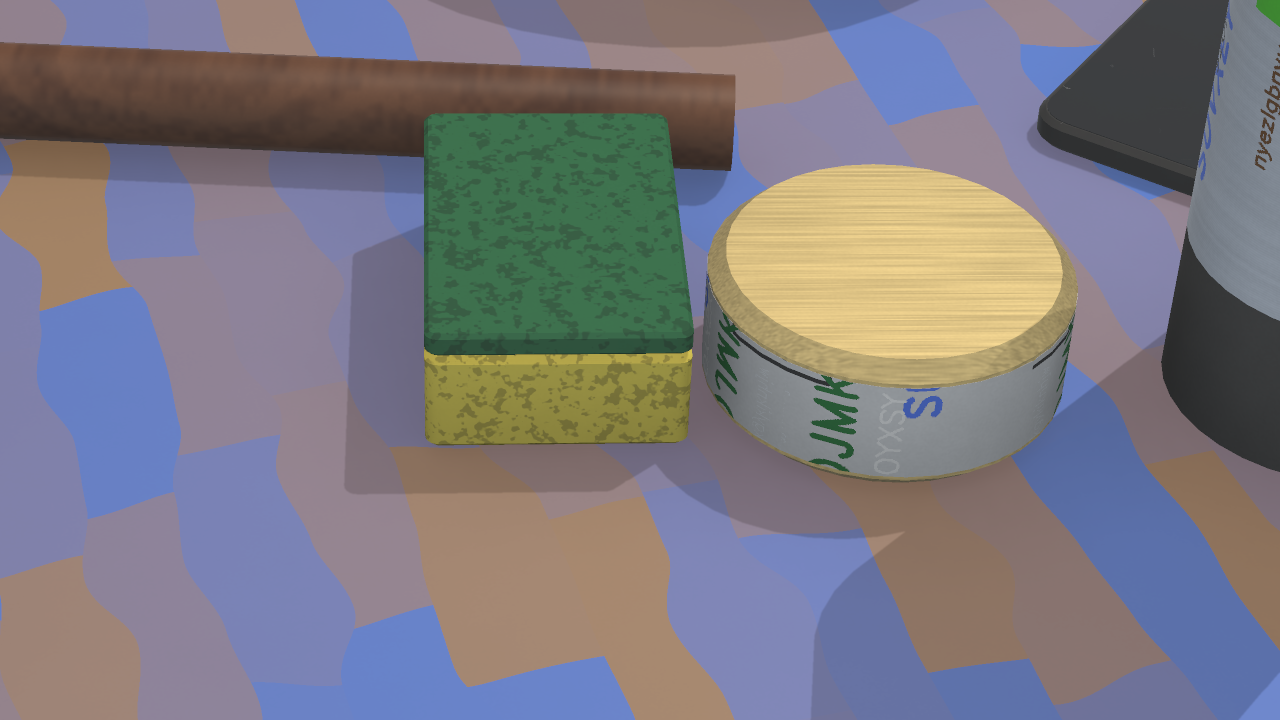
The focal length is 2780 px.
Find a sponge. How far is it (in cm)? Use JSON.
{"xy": [554, 281], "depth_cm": 62.7}
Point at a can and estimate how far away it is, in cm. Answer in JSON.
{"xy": [887, 322], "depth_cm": 61.5}
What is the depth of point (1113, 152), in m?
0.728
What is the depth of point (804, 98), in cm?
75.4
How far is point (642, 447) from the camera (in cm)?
63.2
